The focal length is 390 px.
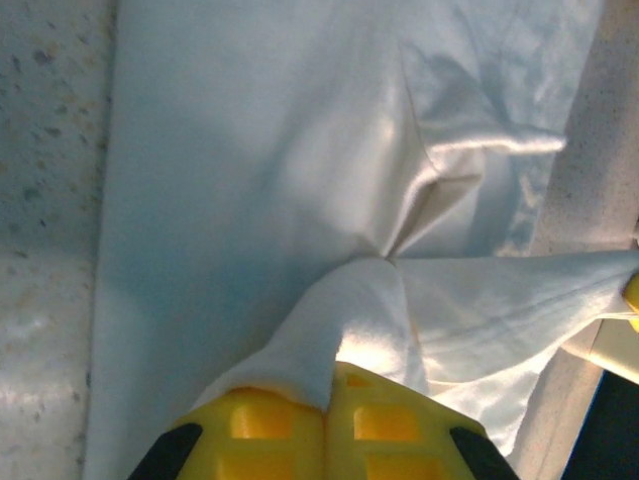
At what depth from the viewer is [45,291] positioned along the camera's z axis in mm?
99

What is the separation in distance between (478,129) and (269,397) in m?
0.158

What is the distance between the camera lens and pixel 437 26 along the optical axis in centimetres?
16.1

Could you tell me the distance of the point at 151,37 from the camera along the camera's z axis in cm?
9.8

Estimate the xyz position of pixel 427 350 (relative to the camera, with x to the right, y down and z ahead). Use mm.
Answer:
(46, 46, 165)

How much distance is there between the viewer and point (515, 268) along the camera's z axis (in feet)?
0.584

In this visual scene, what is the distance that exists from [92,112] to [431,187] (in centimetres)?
13.9

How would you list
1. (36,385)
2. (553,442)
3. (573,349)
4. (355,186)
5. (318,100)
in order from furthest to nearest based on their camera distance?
(553,442)
(573,349)
(355,186)
(318,100)
(36,385)

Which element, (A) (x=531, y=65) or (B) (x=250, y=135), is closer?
(B) (x=250, y=135)

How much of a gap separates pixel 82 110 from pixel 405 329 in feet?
0.412

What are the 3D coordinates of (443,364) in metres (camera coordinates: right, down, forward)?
(0.054, 0.054, 0.169)

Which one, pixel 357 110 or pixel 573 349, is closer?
pixel 357 110

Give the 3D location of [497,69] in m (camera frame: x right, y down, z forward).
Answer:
(0.090, -0.086, 0.197)

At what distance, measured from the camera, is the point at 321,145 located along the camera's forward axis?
0.141 m

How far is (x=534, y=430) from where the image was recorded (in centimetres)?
43.8

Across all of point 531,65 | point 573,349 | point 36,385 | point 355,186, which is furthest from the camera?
point 573,349

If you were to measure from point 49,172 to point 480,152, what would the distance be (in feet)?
0.583

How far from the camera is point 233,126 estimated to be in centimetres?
11.8

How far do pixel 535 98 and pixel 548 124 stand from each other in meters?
0.029

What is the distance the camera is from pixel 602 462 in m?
0.641

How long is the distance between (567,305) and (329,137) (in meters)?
0.133

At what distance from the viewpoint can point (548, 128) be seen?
249 mm

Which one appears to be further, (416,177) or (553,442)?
(553,442)
